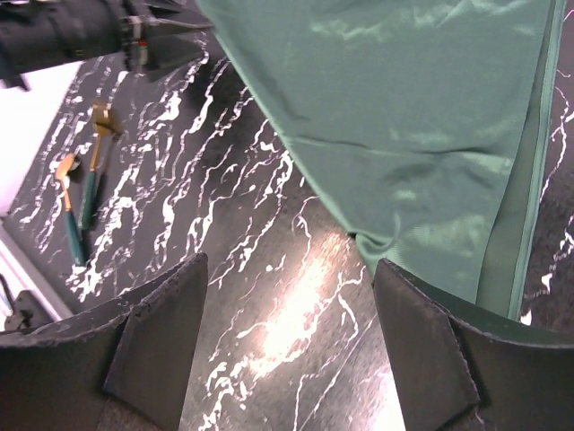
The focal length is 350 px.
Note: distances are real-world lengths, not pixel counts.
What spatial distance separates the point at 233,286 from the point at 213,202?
101 millimetres

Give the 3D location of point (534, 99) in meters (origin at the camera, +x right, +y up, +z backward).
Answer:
(0.201, 0.099, -0.286)

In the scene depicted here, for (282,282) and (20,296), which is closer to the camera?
(282,282)

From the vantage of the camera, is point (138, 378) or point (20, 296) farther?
point (20, 296)

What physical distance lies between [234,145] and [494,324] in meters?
0.366

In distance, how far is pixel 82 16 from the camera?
0.338 metres

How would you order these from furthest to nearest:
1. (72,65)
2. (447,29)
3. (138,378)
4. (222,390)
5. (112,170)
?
1. (72,65)
2. (112,170)
3. (222,390)
4. (447,29)
5. (138,378)

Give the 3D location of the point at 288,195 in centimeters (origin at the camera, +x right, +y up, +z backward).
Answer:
(-0.2, 2.5, -36.8)

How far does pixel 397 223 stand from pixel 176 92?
33.3 cm

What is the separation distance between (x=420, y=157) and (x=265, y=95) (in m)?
0.185

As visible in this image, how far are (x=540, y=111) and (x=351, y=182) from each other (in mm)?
164

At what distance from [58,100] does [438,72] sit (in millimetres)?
581

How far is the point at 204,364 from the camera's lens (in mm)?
380

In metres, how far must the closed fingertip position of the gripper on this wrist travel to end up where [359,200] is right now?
0.200

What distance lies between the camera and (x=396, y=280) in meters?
0.116

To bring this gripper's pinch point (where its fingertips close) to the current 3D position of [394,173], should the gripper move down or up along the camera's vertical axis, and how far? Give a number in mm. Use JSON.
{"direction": "up", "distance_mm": 61}

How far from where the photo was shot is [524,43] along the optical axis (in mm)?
295

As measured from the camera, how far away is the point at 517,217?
278 millimetres

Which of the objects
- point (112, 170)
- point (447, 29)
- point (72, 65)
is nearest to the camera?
point (447, 29)

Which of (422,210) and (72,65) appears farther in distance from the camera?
(72,65)

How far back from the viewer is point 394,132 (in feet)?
1.078

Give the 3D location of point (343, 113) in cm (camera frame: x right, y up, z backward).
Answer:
(5.4, 10.6, -35.3)

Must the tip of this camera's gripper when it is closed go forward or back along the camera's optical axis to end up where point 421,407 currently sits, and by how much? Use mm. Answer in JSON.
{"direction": "back", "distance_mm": 56}

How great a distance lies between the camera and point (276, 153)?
0.382m

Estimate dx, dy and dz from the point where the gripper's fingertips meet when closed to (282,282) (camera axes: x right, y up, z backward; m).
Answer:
(-0.007, -0.044, -0.207)

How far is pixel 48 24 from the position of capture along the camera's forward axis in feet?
1.070

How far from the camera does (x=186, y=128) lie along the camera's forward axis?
44.3 cm
